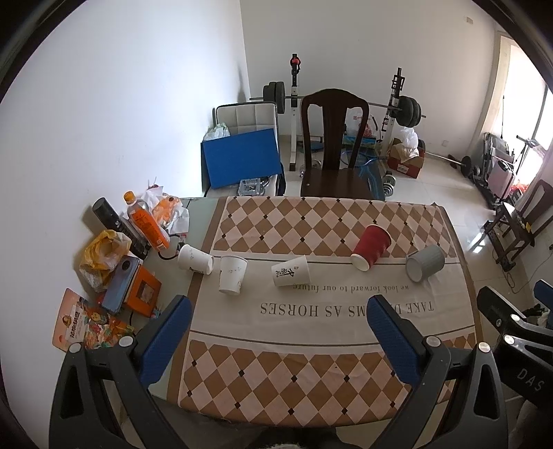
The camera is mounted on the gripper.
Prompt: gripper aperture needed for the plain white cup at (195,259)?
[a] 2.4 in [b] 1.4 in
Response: [a] 2.4 in

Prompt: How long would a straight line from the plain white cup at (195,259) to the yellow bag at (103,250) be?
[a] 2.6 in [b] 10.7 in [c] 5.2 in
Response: [b] 10.7 in

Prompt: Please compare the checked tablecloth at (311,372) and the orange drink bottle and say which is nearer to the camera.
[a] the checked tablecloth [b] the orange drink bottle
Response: [a] the checked tablecloth

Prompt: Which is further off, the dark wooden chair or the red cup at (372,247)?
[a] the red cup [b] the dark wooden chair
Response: [b] the dark wooden chair

